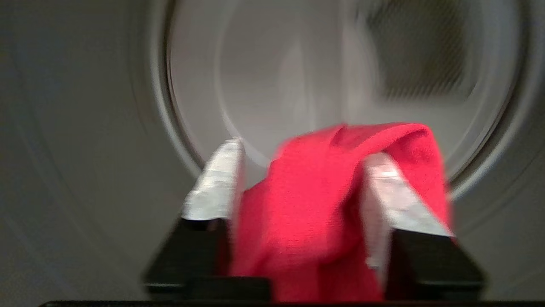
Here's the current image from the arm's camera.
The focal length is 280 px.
sensor-to-spot at pixel (310,125) distance: 51.7 cm.
depth at the spot at pixel (288,56): 36.1 cm.
3D dist the spot at pixel (310,125) to the spot at pixel (278,128): 5.9 cm.
the spot at pixel (278,128) camera distance: 52.6 cm.
